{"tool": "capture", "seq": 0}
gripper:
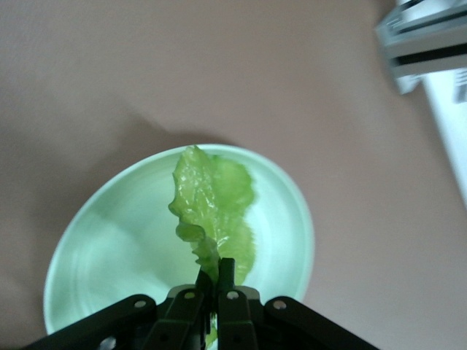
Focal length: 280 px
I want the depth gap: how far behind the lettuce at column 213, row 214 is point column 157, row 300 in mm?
about 57 millimetres
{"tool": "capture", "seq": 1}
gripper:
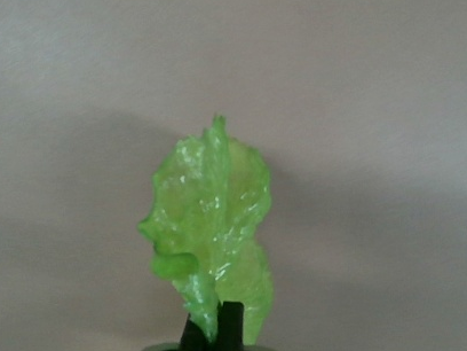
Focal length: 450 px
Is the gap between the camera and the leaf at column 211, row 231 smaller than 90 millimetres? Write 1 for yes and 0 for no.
0
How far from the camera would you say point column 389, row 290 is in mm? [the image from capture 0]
about 360 millimetres
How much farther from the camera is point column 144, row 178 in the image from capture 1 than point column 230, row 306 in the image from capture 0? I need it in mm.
135 millimetres
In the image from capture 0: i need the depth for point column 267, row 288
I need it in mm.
about 255 millimetres
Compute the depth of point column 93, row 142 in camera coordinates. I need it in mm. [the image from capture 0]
about 181 millimetres
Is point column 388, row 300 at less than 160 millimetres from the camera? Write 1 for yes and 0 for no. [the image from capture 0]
0
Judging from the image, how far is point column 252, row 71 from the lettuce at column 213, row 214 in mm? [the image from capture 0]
about 127 millimetres
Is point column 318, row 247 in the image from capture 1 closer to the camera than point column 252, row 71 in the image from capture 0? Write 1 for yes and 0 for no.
0
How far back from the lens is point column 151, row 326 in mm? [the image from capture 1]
about 254 millimetres
